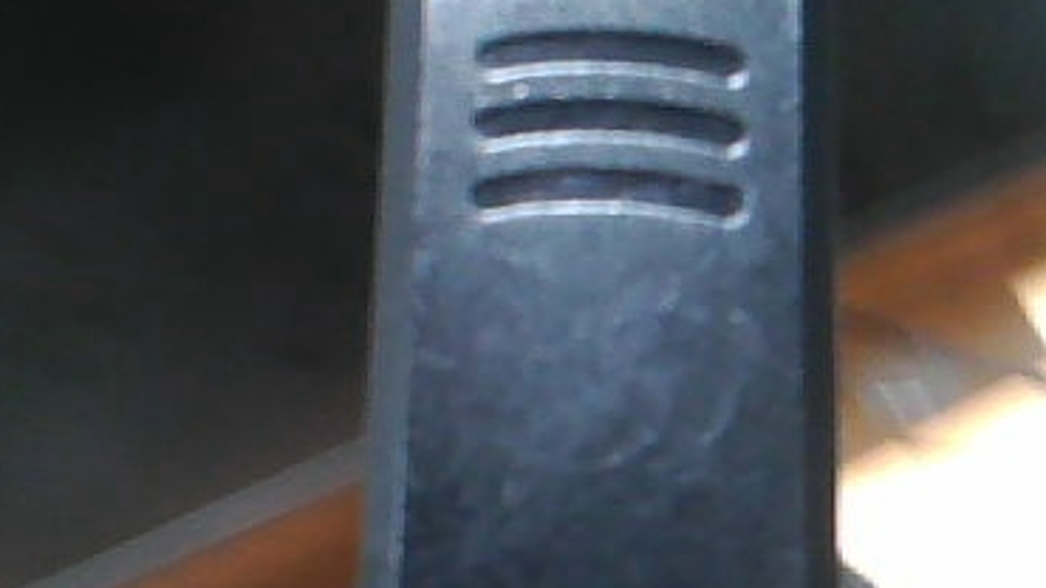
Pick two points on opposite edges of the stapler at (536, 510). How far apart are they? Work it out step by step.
Physical size ~ 2.9 cm
Edges: (368, 510), (832, 510)
Size in the image = 832 - 368 = 464 px
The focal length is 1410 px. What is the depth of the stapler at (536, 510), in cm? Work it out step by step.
Depth = focal length * physical size / size in the image = 1410 * 2.9 / 464 = 8.8 cm
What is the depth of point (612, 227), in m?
0.091
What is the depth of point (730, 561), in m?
0.085
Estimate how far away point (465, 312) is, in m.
0.089
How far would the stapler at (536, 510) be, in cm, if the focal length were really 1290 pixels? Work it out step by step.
Depth = focal length * physical size / size in the image = 1290 * 2.9 / 464 = 8.1 cm
